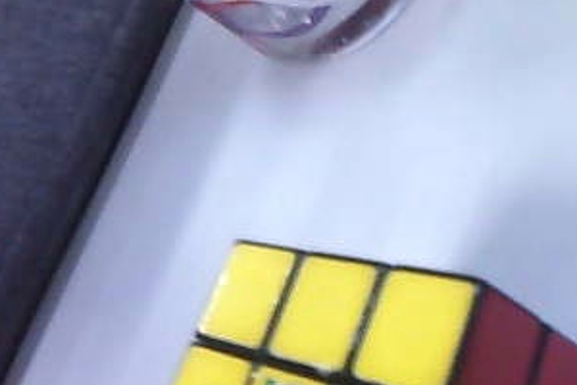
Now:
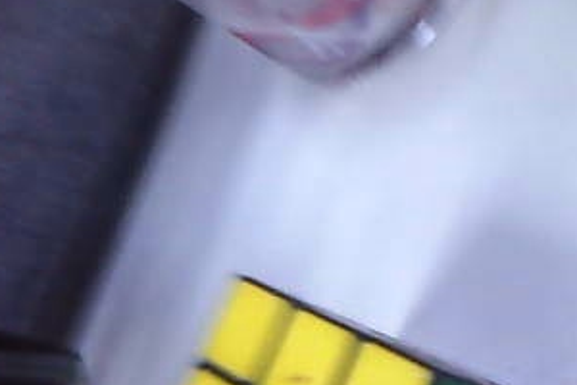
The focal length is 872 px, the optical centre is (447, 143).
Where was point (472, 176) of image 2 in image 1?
[443, 137]
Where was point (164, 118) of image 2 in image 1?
[136, 116]
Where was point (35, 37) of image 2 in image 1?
[10, 44]
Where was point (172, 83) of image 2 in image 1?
[145, 81]
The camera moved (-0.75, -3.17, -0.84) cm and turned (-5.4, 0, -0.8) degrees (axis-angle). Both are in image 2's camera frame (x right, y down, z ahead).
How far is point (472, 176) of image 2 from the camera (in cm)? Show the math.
In image 1: (443, 137)
Lens distortion: small
With the camera's turn undone = (443, 137) rotated by (5.4, 0, 0.8) degrees = (444, 54)
Parallax in y = 54 - 176 = -122 px
Pixels from centre = 54 - 143 = -89 px
Depth = (focal length * move down - pixels from centre * move ahead) / parallax = (872 * (-3.17) - (-89) * (-0.84)) / (-122) = (-2764.24 - 74.76) / (-122) = -2839 / (-122) = 23.3 cm
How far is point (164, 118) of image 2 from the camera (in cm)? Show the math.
In image 1: (136, 116)
Lens distortion: small
With the camera's turn undone = (136, 116) rotated by (5.4, 0, 0.8) degrees = (135, 29)
Parallax in y = 29 - 118 = -89 px
Pixels from centre = 29 - 143 = -114 px
Depth = (focal length * move down - pixels from centre * move ahead) / parallax = (872 * (-3.17) - (-114) * (-0.84)) / (-89) = (-2764.24 - 95.76) / (-89) = -2860 / (-89) = 32.1 cm
